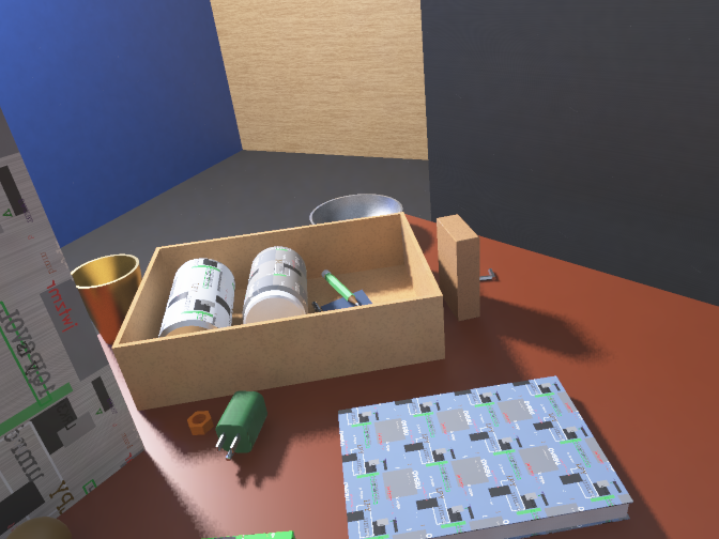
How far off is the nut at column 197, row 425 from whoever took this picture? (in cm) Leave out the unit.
49.9
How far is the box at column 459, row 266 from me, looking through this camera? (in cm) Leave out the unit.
57.2
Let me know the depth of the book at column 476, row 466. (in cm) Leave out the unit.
41.3
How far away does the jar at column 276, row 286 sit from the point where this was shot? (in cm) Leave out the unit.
55.4
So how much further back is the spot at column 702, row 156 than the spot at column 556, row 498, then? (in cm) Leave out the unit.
30.4
